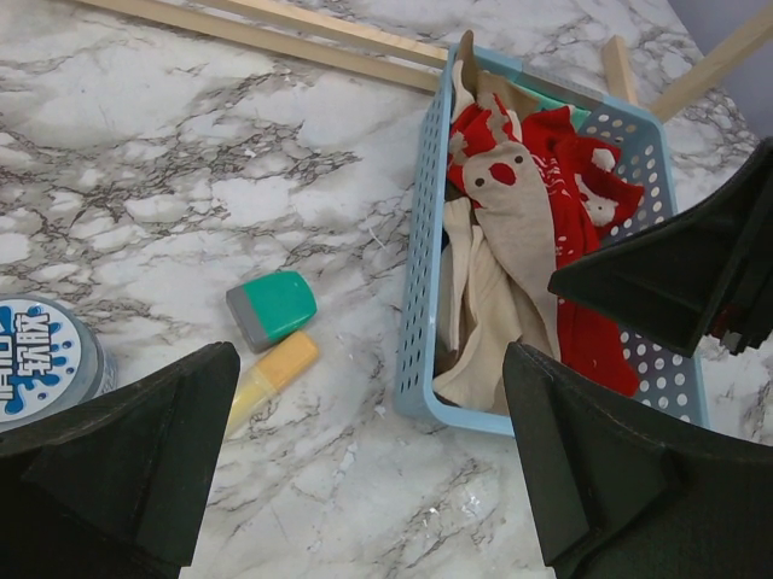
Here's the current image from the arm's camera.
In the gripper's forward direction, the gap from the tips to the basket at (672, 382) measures 0.091m.
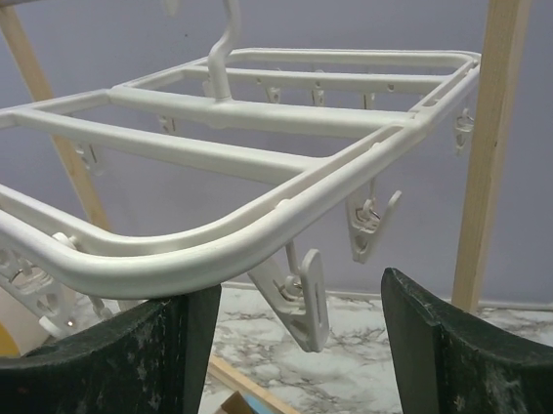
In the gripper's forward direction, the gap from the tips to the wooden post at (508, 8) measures 0.082m.
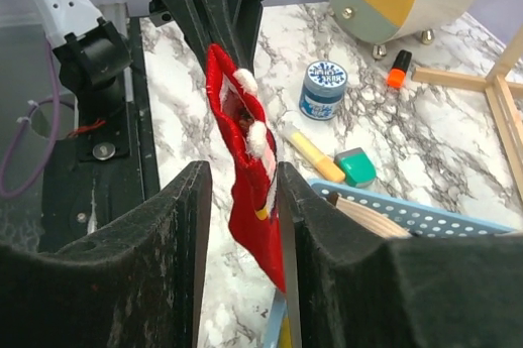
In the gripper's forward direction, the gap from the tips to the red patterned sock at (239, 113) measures 0.036m.
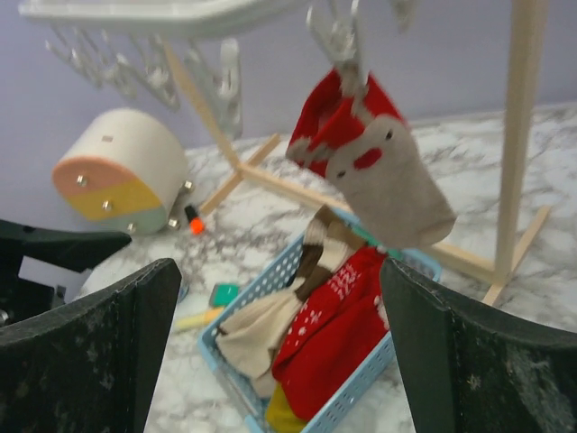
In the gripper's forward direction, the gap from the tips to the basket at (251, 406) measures 0.024m.
